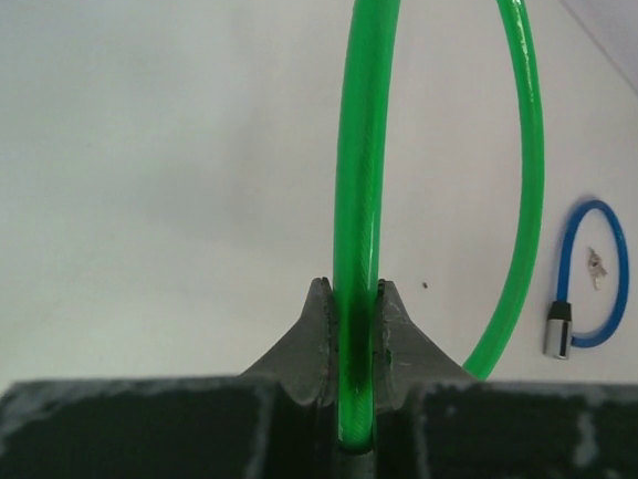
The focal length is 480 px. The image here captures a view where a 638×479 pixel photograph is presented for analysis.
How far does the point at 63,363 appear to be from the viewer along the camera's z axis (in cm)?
23.4

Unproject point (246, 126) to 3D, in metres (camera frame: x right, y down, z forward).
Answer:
(-0.044, -0.070, 0.297)

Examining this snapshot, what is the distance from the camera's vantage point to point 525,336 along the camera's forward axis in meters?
0.471

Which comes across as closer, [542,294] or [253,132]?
[253,132]

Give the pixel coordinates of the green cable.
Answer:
(362, 132)

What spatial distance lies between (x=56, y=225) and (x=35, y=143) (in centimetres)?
3.9

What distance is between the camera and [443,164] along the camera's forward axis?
40.8 cm

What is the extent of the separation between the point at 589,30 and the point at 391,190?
19.11 inches

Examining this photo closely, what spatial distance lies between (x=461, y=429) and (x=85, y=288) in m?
0.242

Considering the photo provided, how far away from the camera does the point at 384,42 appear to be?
0.369 ft

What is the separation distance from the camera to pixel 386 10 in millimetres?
113

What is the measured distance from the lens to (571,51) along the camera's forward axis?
0.579 m

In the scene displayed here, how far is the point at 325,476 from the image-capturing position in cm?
6.5

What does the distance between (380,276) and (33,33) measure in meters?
0.251

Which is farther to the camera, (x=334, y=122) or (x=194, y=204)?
(x=334, y=122)

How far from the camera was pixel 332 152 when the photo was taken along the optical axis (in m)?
0.335

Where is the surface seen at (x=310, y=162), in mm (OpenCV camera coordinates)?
(-5, -53, 324)

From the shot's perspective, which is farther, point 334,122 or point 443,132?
point 443,132
